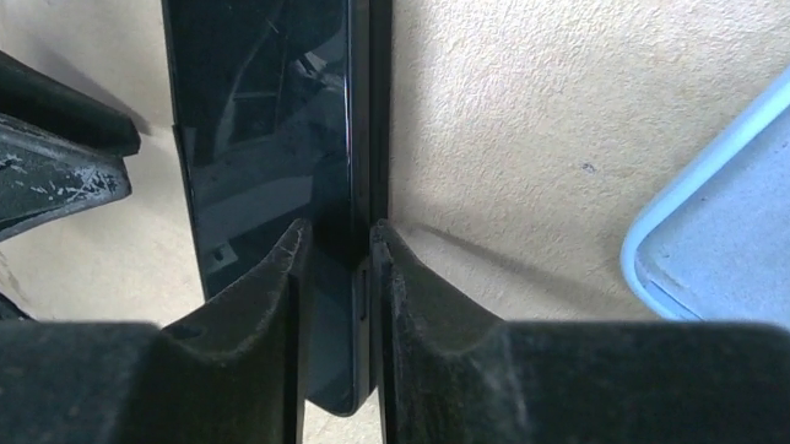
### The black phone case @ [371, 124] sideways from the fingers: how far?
right: 0.8 cm

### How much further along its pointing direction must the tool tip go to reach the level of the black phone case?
1.8 cm

